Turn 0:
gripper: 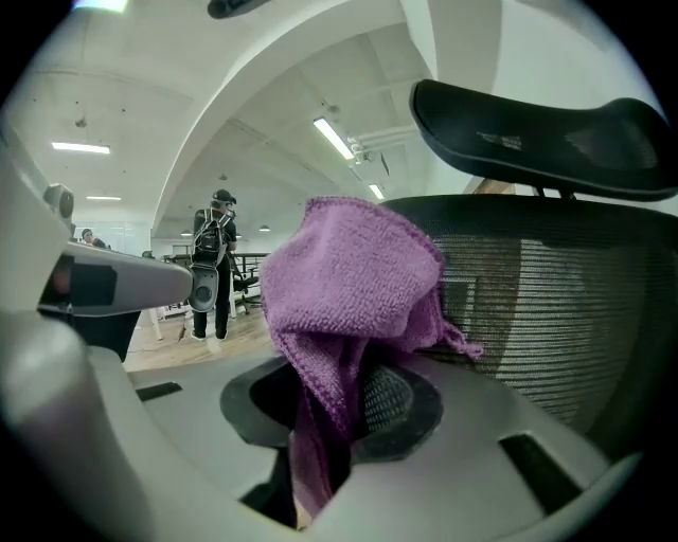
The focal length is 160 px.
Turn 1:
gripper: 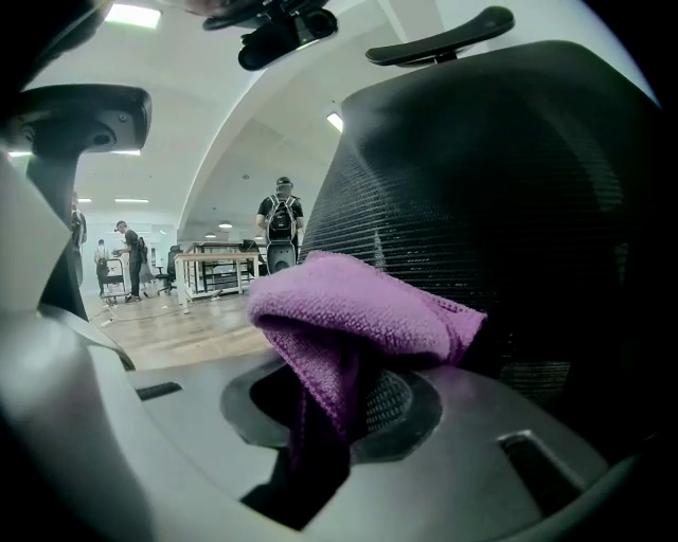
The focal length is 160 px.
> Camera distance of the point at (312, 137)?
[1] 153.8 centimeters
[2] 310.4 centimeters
[2] 310.4 centimeters
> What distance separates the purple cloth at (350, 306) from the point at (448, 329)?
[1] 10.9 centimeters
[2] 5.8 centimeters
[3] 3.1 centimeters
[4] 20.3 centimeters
[2] 5.8 centimeters
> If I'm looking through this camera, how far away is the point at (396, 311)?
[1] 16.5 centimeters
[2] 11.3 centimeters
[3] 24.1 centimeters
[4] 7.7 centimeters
[4] 7.7 centimeters
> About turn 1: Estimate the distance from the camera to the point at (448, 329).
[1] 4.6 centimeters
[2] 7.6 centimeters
[2] 7.6 centimeters
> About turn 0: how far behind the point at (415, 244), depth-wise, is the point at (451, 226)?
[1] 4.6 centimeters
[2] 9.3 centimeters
[1] 4.6 centimeters
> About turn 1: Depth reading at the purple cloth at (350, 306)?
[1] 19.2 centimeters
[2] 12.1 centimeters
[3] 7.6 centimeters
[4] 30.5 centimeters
[3] 7.6 centimeters
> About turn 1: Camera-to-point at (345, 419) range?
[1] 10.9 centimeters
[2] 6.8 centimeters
[2] 6.8 centimeters
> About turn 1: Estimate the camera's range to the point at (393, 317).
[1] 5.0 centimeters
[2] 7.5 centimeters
[2] 7.5 centimeters
